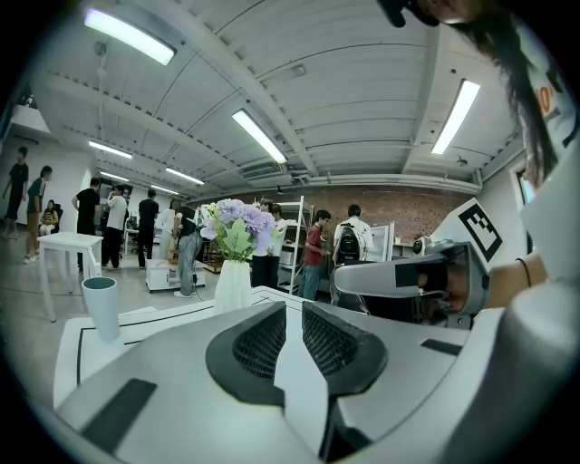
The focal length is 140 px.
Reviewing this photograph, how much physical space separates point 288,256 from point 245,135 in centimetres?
245.9

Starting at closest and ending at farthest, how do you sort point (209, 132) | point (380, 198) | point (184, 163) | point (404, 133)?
point (404, 133), point (209, 132), point (380, 198), point (184, 163)

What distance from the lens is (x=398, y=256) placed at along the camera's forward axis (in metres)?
2.25

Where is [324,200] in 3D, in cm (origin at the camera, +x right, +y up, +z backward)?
(73.0, 74.5, -309.4)

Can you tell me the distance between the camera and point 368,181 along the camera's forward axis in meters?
2.44

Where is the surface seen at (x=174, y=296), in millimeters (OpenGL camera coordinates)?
(-1711, -924, -1494)

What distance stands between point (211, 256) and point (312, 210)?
3.06 meters

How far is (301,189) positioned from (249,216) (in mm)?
3371

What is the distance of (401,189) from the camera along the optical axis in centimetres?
238.5

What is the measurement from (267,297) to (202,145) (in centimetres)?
331.5

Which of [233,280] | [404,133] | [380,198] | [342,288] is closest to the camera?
[342,288]

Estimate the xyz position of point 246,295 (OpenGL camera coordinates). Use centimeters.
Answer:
(-8.2, -11.2, -22.3)

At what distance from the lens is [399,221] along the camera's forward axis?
234.9cm

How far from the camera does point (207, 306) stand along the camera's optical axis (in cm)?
43.2

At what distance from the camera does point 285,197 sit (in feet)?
11.72

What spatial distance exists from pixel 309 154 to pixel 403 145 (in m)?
1.74

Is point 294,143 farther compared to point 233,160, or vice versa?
point 233,160

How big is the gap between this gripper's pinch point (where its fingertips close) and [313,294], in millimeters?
2093

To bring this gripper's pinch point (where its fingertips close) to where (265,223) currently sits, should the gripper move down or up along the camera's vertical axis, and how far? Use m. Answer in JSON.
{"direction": "up", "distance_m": 0.070}

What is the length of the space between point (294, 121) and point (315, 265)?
223.0cm

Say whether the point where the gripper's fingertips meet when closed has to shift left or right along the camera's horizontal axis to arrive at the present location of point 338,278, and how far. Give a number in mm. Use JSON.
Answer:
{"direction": "right", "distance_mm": 35}

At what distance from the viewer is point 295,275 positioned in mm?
2682

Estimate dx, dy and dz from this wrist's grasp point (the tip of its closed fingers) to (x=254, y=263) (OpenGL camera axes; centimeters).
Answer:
(-60.5, -41.3, -189.9)

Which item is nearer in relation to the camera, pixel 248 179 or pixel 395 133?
pixel 395 133

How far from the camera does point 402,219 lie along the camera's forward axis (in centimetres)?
232.0

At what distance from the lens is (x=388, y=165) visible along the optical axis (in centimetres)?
231.9

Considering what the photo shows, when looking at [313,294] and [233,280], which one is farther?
[313,294]
